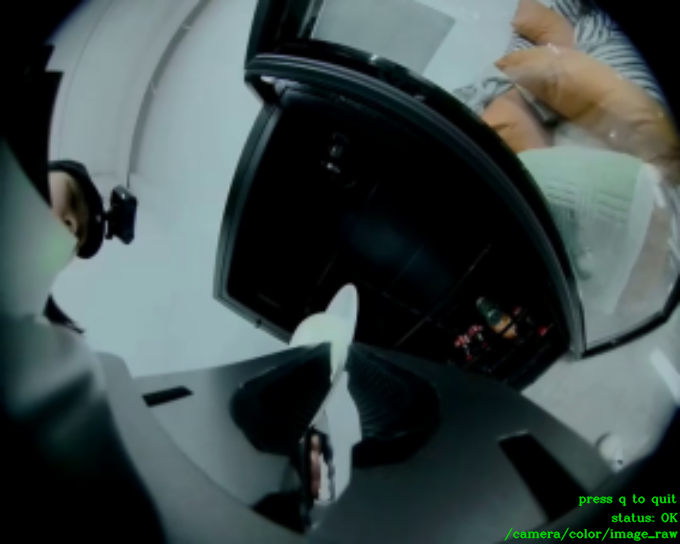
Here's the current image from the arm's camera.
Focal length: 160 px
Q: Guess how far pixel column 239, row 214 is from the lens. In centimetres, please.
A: 17.6cm.
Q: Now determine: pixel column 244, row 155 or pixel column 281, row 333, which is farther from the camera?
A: Pixel column 281, row 333.
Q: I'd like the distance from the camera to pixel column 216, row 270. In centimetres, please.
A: 21.7cm.
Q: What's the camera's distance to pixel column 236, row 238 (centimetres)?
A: 19.1cm.
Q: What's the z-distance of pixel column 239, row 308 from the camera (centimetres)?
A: 25.5cm.
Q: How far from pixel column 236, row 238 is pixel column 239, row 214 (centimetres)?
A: 3.4cm.
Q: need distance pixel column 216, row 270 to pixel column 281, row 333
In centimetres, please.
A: 15.2cm.
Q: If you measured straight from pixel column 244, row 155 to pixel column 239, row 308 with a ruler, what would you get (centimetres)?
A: 24.0cm.
